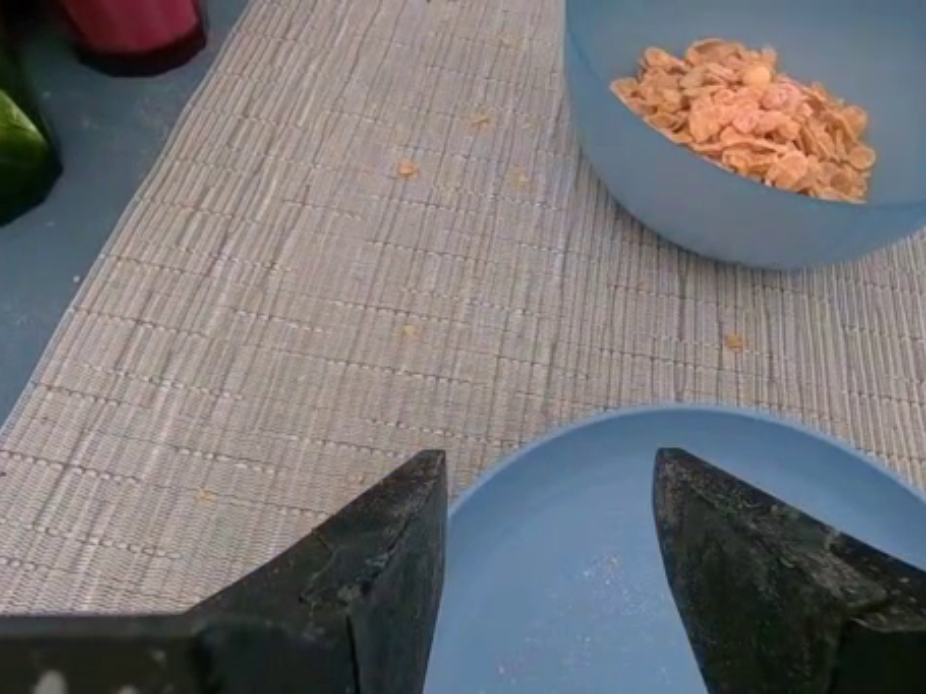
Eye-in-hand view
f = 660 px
Question: Relative to the hand, does the placemat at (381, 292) fall on the left or right?
Answer: left

Question: how far do the fingers have to go forward to get to the placemat
Report lengths in centimetres. Number only.
Answer: 14.6

